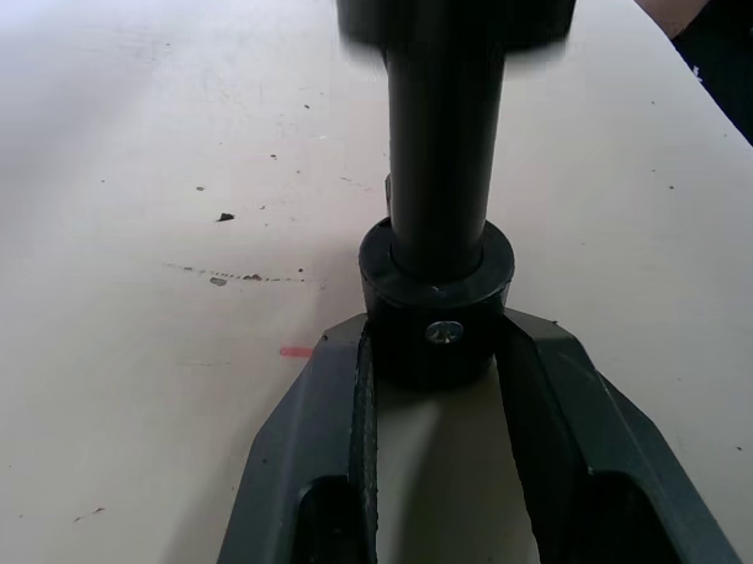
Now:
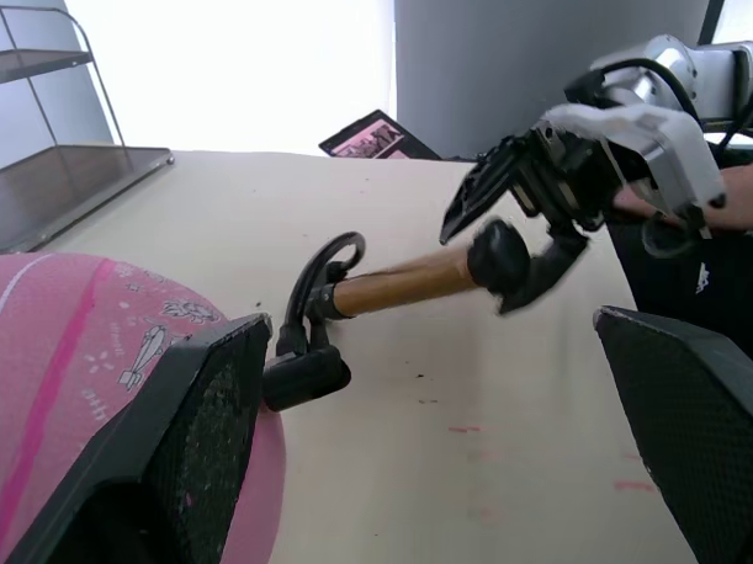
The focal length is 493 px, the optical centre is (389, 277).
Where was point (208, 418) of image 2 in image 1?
on the gripper
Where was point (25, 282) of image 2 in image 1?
out of view
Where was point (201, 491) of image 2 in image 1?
on the gripper
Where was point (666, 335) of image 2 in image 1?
on the gripper
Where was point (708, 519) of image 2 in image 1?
on the gripper
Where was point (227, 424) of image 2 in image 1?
on the gripper
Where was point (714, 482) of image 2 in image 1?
on the gripper
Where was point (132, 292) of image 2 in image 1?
out of view
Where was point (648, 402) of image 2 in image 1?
on the gripper
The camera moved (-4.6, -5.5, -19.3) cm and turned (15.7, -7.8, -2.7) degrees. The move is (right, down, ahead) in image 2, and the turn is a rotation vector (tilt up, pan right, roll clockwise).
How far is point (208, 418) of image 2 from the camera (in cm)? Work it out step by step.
Match in image 1: it moves with the camera, so can't triangulate
Depth by eye ≈ 7.1 cm
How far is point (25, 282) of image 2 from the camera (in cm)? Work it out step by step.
Match in image 1: out of view, so can't triangulate
Depth by eye ≈ 14.3 cm
